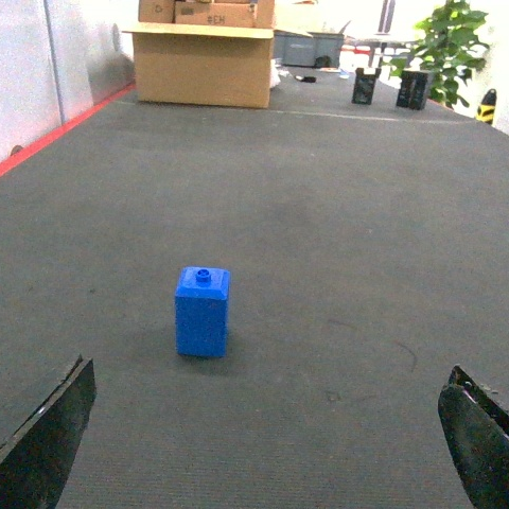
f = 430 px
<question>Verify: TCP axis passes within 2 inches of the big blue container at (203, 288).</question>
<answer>no</answer>
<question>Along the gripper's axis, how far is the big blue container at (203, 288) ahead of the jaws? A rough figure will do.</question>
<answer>Roughly 9 inches.</answer>
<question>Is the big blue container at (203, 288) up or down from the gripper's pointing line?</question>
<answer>Down.</answer>
